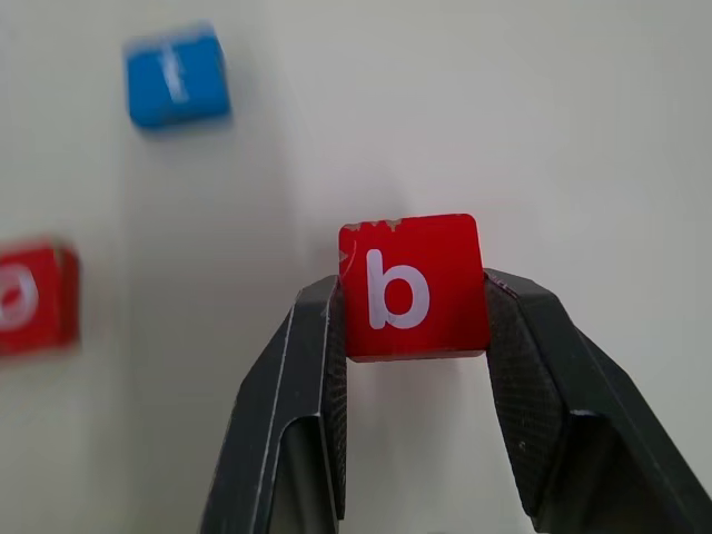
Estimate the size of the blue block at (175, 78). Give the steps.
Real size ≈ 3.1 cm
Opposite edges: (128, 88), (224, 69)
Size in pixels = sqrt((224 - 128)^2 + (88 - 69)^2) = 98 px
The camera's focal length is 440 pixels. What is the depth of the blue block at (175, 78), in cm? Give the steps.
Distance = focal length * real size / size in pixels = 440 * 3.1 / 98 = 13.9 cm
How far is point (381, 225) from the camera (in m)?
0.101
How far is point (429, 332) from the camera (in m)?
0.095
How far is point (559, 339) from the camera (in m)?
0.068
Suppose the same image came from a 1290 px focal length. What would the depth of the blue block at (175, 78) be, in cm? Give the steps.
Distance = focal length * real size / size in pixels = 1290 * 3.1 / 98 = 40.8 cm
